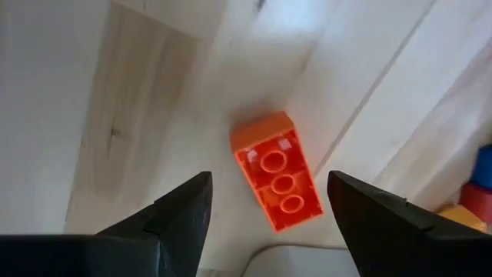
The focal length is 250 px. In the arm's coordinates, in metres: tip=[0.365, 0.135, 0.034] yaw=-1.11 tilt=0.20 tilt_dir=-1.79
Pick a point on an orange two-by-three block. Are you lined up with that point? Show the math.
Orange two-by-three block: at (277, 181)
Going straight down, the gripper lands at: (268, 170)
Offset right in the image ≈ 0.005 m
Offset up in the image ≈ -0.008 m
Image right, in the arm's axes = (cos(yaw), sin(yaw)) = (cos(-1.11), sin(-1.11)) = (0.445, -0.896)
Image up, in the arm's axes = (-sin(yaw), cos(yaw)) = (0.896, 0.445)
Move = offset right × image right + offset up × image up = 0.005 × (0.445, -0.896) + (-0.008) × (0.896, 0.445) = (-0.005, -0.008) m
Target = tip + move = (0.365, 0.135) + (-0.005, -0.008) = (0.360, 0.127) m
Length of the move = √((-0.005)² + (-0.008)²) = 0.009 m
Lined up (within 0.02 m)? 0.009 < 0.02, so yes
